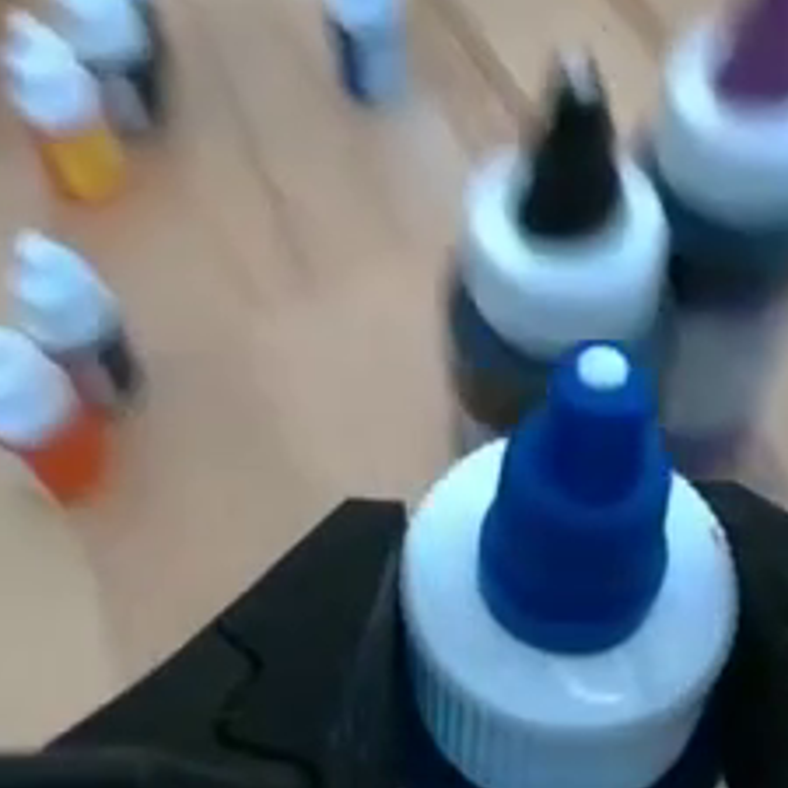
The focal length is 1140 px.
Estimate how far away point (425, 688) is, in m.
0.08
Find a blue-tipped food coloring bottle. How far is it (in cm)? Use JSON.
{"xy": [565, 614], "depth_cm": 7.7}
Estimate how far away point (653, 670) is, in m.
0.08
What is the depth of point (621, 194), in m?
0.15
